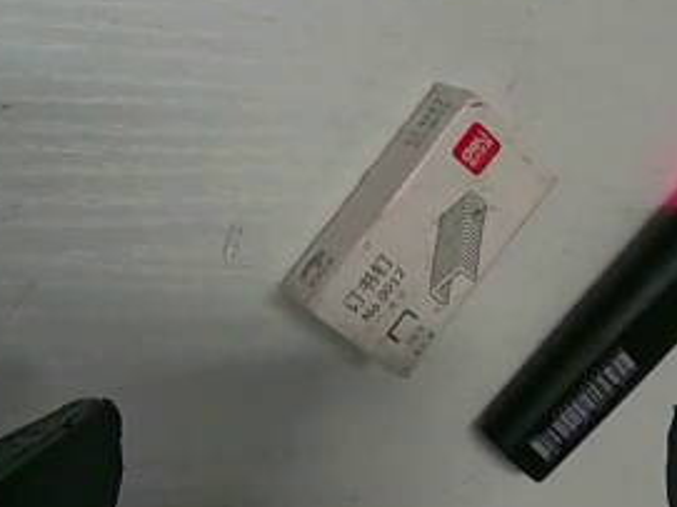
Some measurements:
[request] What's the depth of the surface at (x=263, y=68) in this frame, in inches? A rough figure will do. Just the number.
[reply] 8
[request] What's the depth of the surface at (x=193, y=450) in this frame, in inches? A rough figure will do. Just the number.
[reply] 8
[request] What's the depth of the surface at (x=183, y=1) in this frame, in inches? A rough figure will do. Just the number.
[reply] 7
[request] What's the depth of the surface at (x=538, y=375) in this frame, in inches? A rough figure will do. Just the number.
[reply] 9
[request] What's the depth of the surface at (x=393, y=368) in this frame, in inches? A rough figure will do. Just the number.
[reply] 8
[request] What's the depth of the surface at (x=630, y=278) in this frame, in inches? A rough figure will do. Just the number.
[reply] 9
